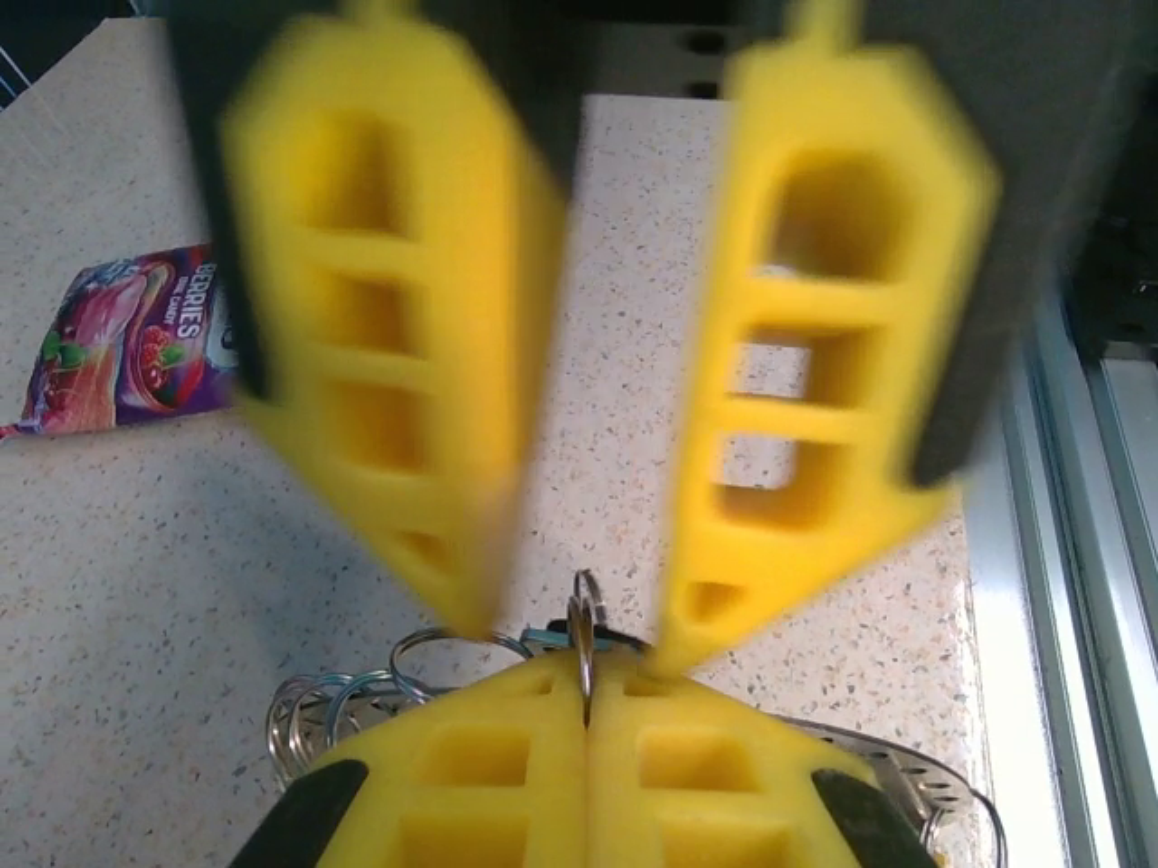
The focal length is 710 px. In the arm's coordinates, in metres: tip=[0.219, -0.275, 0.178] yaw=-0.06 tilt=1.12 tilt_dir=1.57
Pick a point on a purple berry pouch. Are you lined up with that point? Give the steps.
Purple berry pouch: pixel (136, 344)
Where the gripper would land if lowered straight down: (651, 845)
Gap right in the picture ~ -0.240 m
Gap up in the picture ~ 0.211 m
Picture right, in the arm's axes = (cos(yaw), sin(yaw)) = (cos(-0.06), sin(-0.06)) = (0.998, -0.060)
Picture up, in the arm's axes = (-sin(yaw), cos(yaw)) = (0.060, 0.998)
Move = gap right * picture right + gap up * picture up = -0.240 * (0.998, -0.060) + 0.211 * (0.060, 0.998) = (-0.227, 0.225) m
Goal = tip + move = (0.219, -0.275) + (-0.227, 0.225) = (-0.008, -0.050) m
Distance to move = sqrt((-0.227)**2 + 0.225**2) = 0.320 m
Lined up (within 0.02 m)? 0.320 >= 0.02, so no
